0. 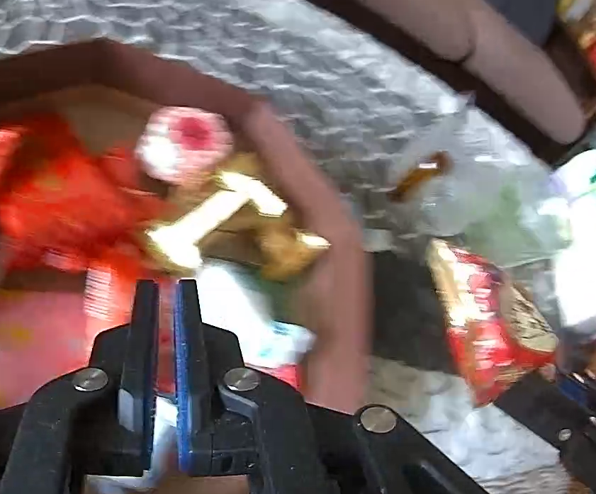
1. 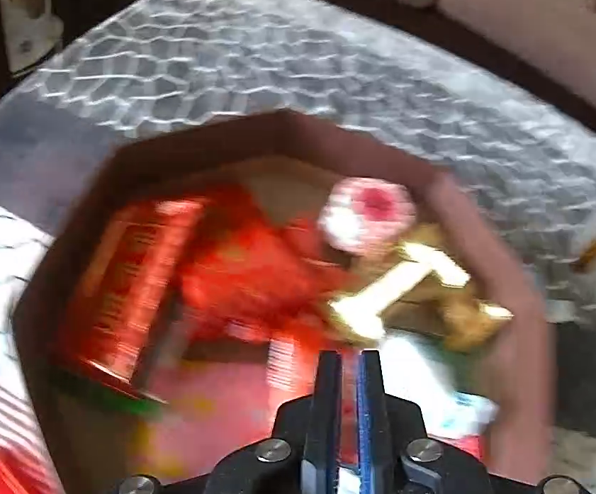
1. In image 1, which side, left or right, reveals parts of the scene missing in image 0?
Left.
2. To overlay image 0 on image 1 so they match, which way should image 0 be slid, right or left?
Right.
